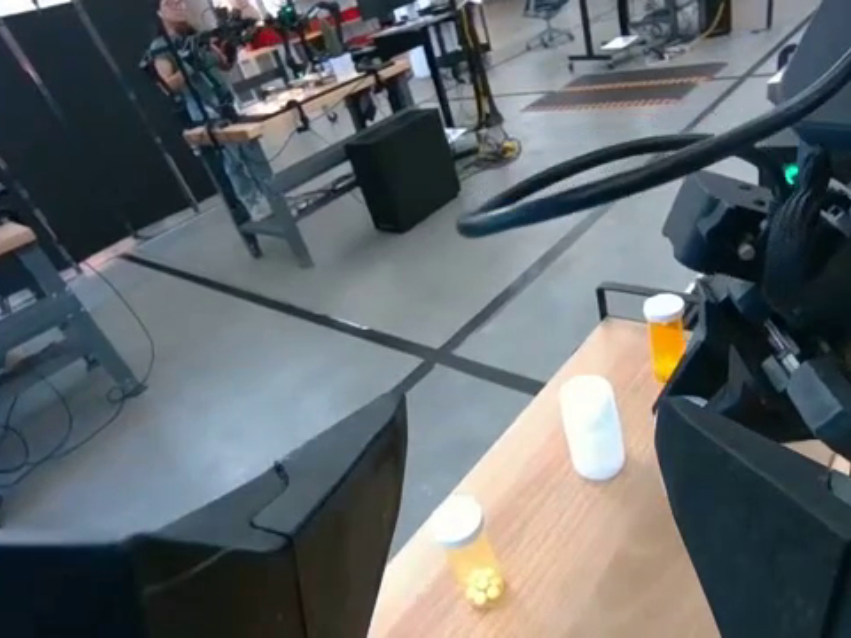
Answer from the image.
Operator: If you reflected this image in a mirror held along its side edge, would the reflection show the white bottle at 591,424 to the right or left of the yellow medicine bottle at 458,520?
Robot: left
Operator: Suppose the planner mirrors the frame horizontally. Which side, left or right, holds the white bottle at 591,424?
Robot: left
